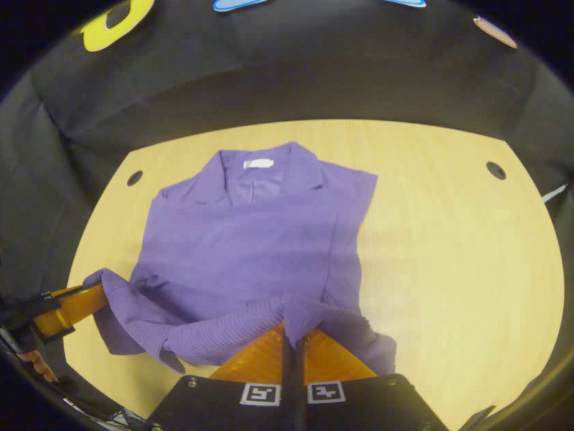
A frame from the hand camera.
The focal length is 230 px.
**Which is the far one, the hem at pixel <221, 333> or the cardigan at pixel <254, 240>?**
the cardigan

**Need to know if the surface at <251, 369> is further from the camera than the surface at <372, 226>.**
no

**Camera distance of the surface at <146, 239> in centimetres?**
31.3 centimeters

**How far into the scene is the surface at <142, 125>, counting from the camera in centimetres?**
48.3 centimeters

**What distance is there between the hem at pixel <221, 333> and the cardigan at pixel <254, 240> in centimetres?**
16.7 centimeters

